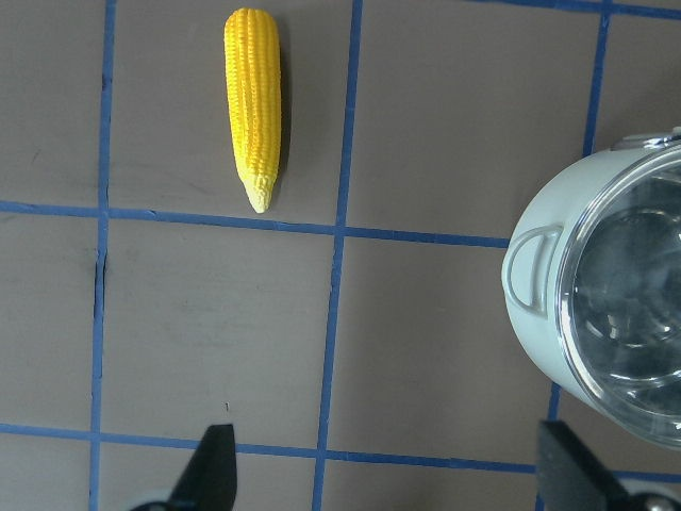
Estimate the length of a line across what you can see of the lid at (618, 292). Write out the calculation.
Actual size ≈ 19.0 cm
Endpoints: (618, 175), (618, 422)
Size in the image = 422 - 175 = 247 px
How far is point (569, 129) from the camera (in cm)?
48.8
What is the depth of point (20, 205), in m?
0.495
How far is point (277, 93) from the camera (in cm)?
45.6
